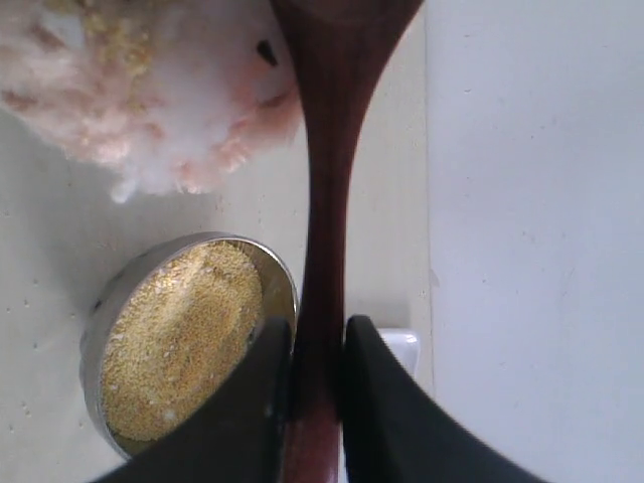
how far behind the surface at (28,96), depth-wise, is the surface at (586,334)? 15.0 inches.
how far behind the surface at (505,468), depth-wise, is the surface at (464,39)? 16.9 inches.
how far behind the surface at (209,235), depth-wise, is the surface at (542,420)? 10.2 inches.
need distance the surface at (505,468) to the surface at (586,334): 19.6 inches.
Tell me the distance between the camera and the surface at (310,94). 4.2 inches.
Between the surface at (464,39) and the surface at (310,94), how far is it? 17.3 inches.
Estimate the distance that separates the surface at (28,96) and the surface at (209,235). 7.4 inches.
